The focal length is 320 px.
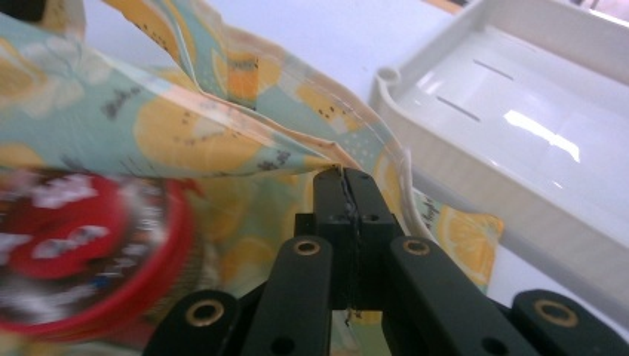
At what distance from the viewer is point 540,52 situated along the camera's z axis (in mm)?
283

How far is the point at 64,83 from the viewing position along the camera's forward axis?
0.091 m

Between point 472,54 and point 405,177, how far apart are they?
0.204 metres

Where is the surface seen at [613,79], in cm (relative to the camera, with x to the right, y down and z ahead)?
(24.9, -8.2, 26.7)

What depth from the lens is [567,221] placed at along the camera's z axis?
0.511 ft

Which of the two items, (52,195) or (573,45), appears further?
(573,45)

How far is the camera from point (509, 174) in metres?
0.163

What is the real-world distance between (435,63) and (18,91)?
0.256 meters

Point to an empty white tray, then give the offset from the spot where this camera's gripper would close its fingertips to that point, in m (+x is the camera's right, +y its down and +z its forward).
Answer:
(519, 126), offset (0.142, -0.044, 0.122)

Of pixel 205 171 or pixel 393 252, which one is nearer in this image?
pixel 393 252

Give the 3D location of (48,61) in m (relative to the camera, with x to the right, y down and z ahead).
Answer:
(-0.077, -0.034, 0.093)

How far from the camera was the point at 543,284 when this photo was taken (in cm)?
17.4

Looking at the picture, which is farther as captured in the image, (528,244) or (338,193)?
(528,244)

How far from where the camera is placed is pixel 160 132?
0.362 ft

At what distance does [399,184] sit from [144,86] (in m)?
0.099

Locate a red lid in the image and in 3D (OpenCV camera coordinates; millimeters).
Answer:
(73, 251), at (-71, 22, 94)

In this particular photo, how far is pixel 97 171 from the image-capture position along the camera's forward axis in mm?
108

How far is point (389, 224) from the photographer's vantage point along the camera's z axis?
0.257ft

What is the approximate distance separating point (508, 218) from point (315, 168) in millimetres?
131
